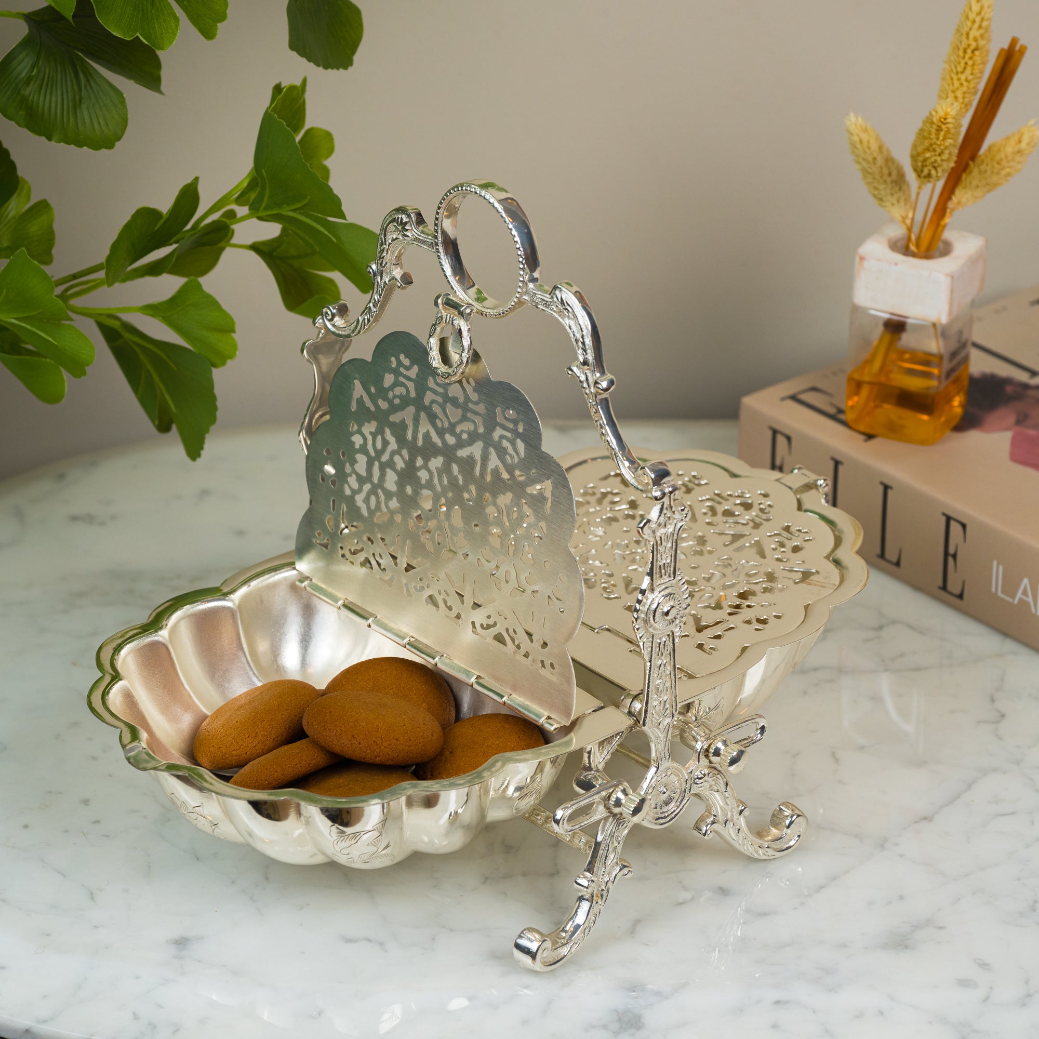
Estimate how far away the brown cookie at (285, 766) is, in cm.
96.8
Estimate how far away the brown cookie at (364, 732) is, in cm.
97.1
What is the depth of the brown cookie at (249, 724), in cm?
99.4
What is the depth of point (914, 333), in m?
1.194
